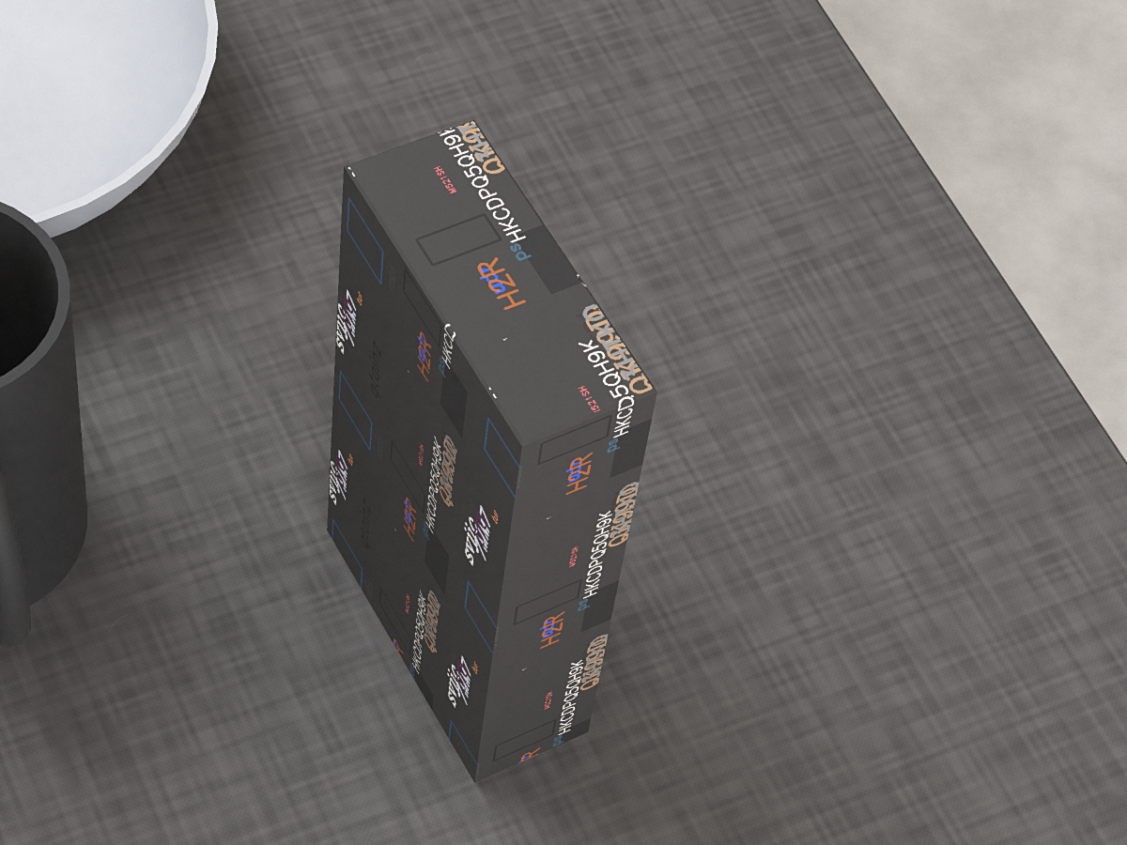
Which has the lower depth value, the point at [476, 564] or the point at [1038, 230]? It's the point at [476, 564].
Which has the lower depth value, the point at [570, 87] or the box seen at [480, 445]? It's the box seen at [480, 445].
Which has the lower depth value, the point at [1004, 765] or the point at [563, 476]? It's the point at [563, 476].
Camera distance of the point at [51, 400], in centimetres? 77.0 cm, roughly.
Depth to the point at [609, 518], please. In centimetres, please. It's about 73.0 cm away.
What's the straight distance from the point at [476, 564] over to the box seen at [480, 445], in centimetres? roughly 4.8 cm
